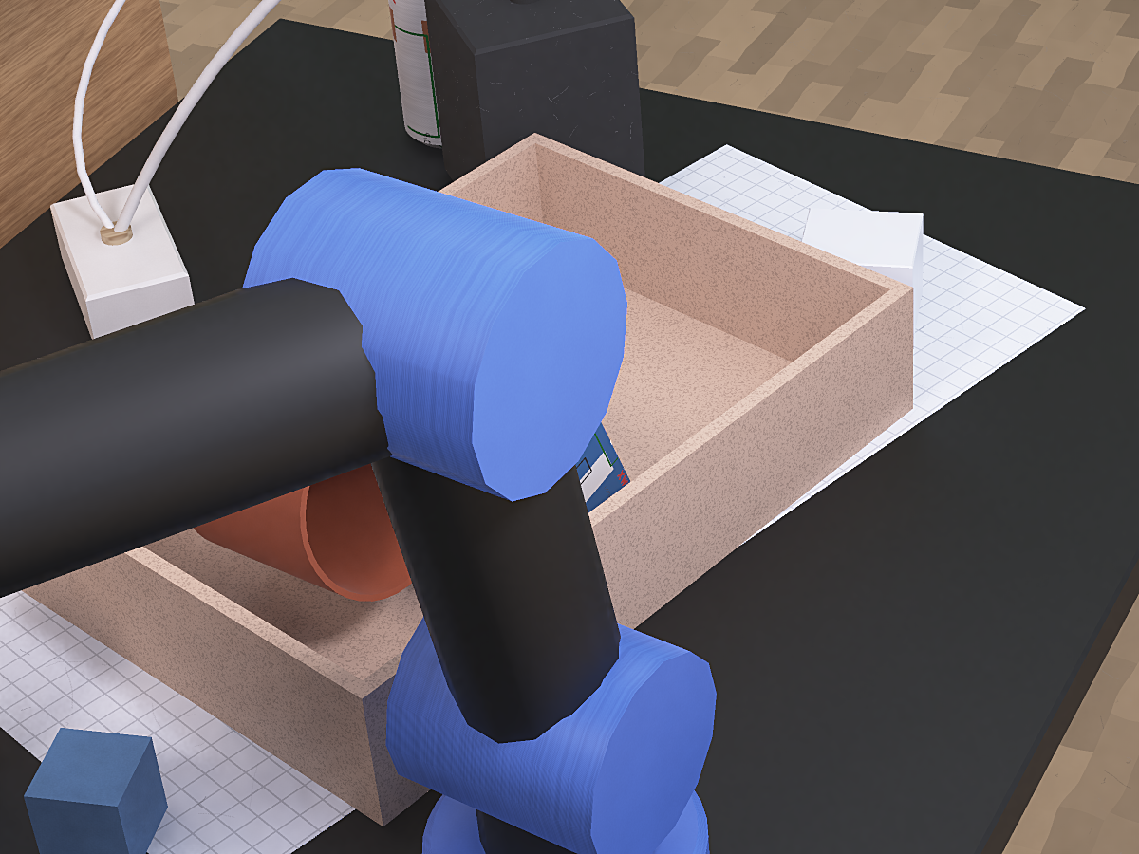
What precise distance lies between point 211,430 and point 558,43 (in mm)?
644

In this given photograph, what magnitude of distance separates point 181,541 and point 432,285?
0.49 m

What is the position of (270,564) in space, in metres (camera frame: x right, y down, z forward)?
(-0.136, 0.063, 1.185)

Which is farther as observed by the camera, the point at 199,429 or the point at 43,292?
the point at 43,292

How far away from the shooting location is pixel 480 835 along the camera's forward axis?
1056mm

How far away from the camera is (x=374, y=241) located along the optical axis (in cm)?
84.3

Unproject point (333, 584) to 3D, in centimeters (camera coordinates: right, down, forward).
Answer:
(-10.5, 7.0, 114.9)

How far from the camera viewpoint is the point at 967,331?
1.38 m

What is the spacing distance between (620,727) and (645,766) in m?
0.04

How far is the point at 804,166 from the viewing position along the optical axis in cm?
153.2

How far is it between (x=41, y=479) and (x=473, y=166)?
70.0cm

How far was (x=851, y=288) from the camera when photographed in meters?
1.31

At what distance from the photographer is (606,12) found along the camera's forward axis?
1431mm

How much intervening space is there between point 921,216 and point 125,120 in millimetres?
649

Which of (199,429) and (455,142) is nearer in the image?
(199,429)

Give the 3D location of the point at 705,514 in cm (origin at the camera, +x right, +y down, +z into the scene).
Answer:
(6.4, 4.1, 122.2)

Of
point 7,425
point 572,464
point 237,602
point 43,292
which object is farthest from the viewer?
point 43,292

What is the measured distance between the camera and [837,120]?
2.78 metres

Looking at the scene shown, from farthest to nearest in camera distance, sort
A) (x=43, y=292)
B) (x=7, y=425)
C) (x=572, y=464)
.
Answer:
(x=43, y=292) > (x=572, y=464) > (x=7, y=425)

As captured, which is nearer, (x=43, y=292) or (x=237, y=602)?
(x=237, y=602)

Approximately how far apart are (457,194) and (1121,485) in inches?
15.19

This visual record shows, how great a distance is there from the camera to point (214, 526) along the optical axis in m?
1.20

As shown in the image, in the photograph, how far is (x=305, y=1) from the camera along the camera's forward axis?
121.79 inches
